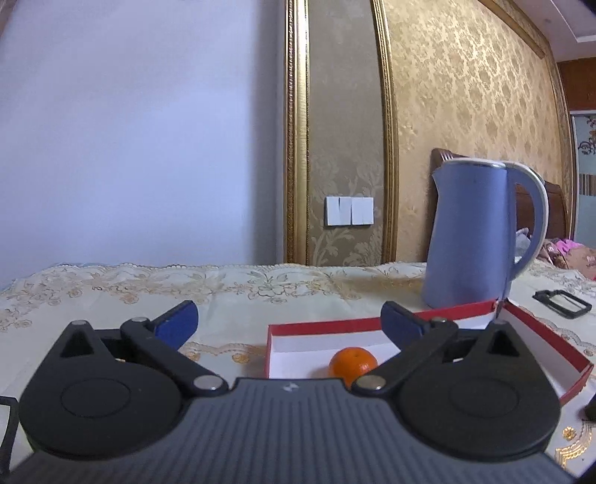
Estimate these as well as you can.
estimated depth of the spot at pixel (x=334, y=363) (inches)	8.8
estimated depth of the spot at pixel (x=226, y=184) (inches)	33.8
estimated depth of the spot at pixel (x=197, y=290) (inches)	17.8
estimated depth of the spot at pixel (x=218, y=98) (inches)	31.6
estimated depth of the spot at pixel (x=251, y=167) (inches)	34.3
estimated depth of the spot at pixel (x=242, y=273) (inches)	21.7
